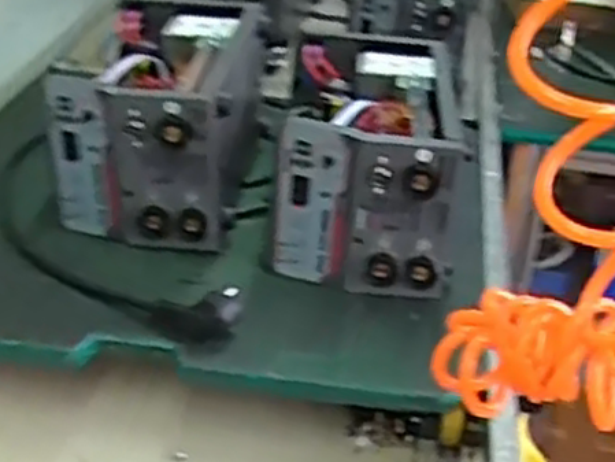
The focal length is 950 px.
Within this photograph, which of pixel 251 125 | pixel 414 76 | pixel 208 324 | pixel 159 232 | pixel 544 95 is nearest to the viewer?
pixel 544 95

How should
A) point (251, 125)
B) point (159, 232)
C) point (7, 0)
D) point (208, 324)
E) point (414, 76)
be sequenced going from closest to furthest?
1. point (208, 324)
2. point (159, 232)
3. point (414, 76)
4. point (251, 125)
5. point (7, 0)

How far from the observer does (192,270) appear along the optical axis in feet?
2.954

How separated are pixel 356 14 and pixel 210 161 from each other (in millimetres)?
521

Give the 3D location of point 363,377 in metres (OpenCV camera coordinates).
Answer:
(0.047, 0.122, 0.782)

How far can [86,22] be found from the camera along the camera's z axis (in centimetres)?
134.8

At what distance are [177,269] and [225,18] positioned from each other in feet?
0.989

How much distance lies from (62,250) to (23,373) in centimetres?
13.7

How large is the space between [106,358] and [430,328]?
282 mm

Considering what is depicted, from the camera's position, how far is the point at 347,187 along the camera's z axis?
32.90 inches

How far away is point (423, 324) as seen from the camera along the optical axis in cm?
84.7

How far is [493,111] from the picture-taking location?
4.270 feet

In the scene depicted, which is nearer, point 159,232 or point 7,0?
point 159,232

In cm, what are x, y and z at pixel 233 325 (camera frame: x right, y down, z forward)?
(-6.2, 8.0, 80.4)

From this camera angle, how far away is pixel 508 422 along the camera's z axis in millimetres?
722

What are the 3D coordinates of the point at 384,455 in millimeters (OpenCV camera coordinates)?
(66, 195, 815)

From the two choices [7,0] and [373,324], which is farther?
[7,0]

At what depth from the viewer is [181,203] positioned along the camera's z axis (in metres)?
0.891

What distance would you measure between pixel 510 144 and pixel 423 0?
0.222 metres

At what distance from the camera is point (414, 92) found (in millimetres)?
965

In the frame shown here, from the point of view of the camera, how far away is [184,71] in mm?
1019

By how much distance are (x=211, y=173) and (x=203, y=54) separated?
170mm

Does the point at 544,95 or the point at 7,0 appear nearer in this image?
the point at 544,95
